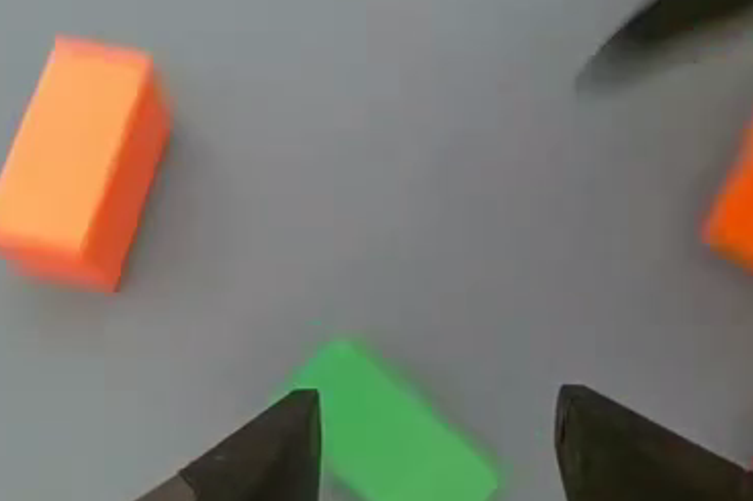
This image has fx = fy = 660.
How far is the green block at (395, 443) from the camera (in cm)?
17.1
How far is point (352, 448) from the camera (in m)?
0.168
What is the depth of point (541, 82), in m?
0.214
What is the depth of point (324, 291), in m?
0.190
